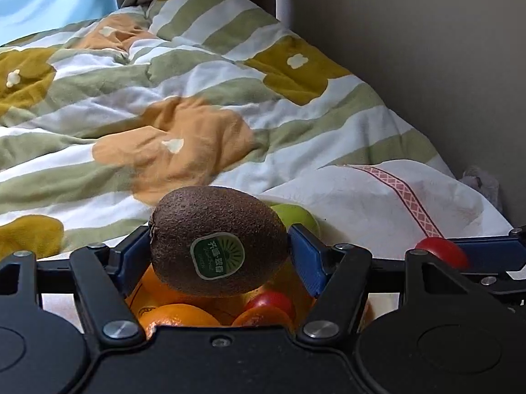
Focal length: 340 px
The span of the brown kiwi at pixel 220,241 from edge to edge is 6cm.
